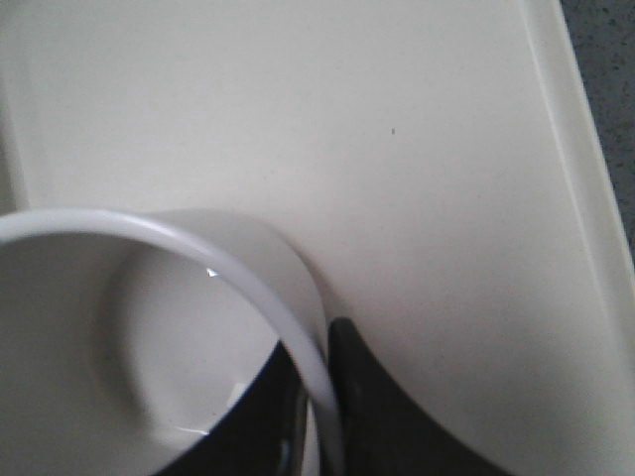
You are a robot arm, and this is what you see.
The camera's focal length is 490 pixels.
### Give the depth of pixel 403,30 relative to the camera.
around 7.6 in

### How far off is pixel 173,142 from pixel 260,423?
around 5.3 in

### Does the gap between the lens and pixel 320,178 exceed 6 in?
yes

### Pixel 364,348 is how far from the camera?
around 3.9 in

### Depth reading at pixel 173,142?
around 7.3 in

### Give me the depth of pixel 260,423.
around 2.9 in

### Does the gap between the lens and pixel 624,436 exceed 4 in?
yes

